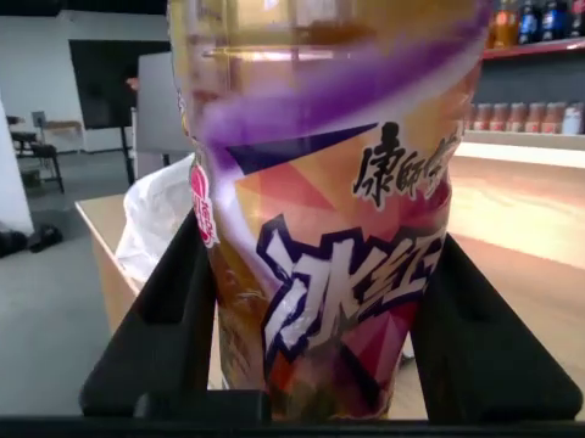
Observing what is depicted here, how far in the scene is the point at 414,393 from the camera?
0.358m

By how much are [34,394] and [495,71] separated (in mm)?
2717

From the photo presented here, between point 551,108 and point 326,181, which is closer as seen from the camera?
point 326,181

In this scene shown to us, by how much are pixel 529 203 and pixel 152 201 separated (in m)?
0.629

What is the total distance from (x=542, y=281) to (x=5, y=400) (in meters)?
2.060

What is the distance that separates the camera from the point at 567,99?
1890 mm

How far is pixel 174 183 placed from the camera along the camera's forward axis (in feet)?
2.499

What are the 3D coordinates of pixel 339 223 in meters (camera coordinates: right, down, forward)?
(0.008, 0.001, 0.074)

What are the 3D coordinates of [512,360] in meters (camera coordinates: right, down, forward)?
(0.041, 0.026, 0.075)

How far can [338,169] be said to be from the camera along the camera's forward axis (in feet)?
0.229

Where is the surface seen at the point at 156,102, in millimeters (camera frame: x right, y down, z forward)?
(-415, -353, 1198)

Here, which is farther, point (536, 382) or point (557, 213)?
point (557, 213)

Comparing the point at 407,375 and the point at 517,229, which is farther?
the point at 517,229

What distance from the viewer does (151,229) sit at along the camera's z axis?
2.318 ft

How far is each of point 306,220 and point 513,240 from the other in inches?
26.27

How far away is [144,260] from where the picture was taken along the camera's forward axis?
645 mm

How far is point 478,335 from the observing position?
0.264 ft

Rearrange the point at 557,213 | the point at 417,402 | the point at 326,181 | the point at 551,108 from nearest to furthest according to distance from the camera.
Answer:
the point at 326,181 < the point at 417,402 < the point at 557,213 < the point at 551,108

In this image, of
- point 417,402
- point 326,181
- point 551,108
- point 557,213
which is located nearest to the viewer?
point 326,181

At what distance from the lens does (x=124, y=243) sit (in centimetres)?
67.7

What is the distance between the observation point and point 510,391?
7.0cm

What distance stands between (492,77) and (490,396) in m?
2.420

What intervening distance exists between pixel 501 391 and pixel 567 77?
227.6cm
